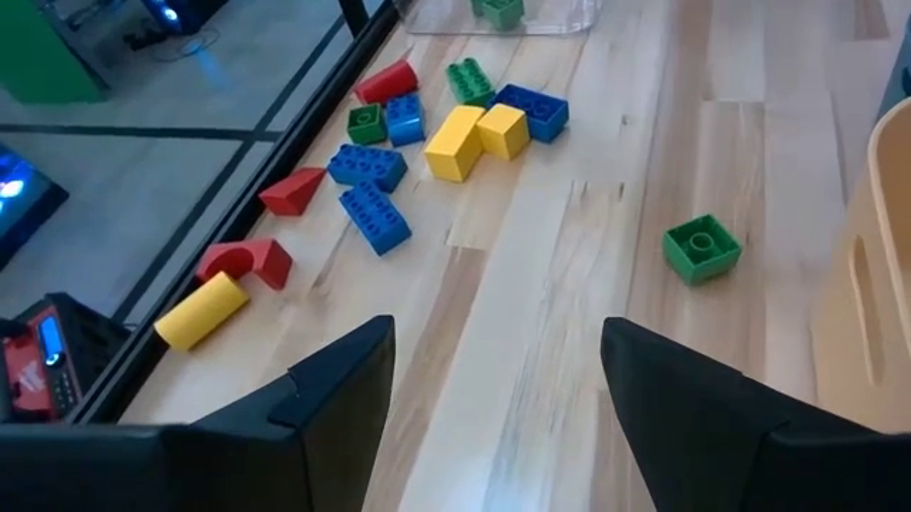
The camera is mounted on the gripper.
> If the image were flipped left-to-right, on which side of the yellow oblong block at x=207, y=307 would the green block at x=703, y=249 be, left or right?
Left
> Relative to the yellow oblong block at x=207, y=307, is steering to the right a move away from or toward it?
Away from
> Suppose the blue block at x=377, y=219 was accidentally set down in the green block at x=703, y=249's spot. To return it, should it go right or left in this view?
Left
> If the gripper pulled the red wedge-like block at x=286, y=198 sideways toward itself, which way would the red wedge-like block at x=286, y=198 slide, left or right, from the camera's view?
Right
